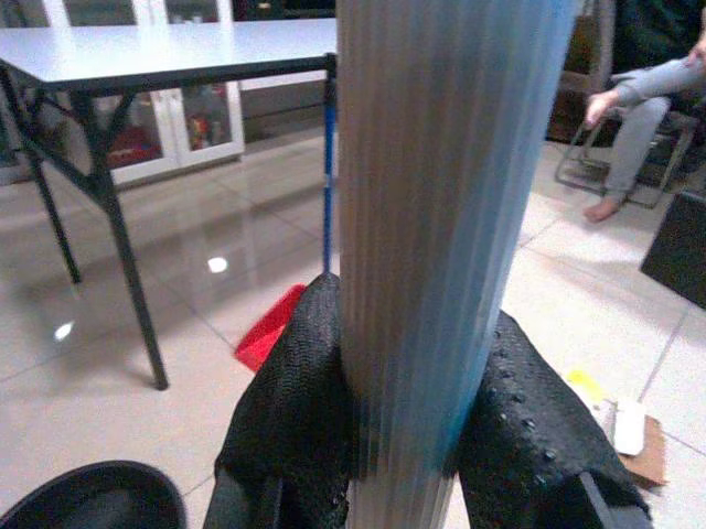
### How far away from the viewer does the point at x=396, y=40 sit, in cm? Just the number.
3.9

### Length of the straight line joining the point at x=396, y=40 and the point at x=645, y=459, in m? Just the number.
1.146

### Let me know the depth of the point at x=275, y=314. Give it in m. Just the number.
1.197

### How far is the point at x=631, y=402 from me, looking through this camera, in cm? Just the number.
102.2

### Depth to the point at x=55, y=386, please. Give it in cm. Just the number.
103.9

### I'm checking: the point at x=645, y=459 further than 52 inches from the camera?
no

